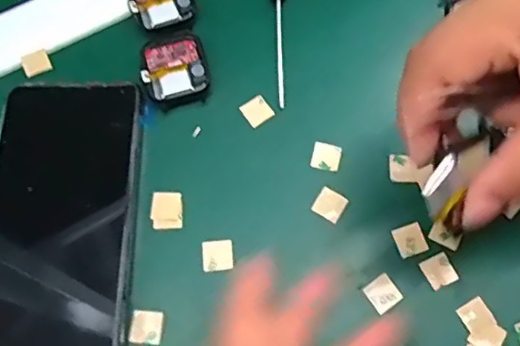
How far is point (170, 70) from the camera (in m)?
0.331
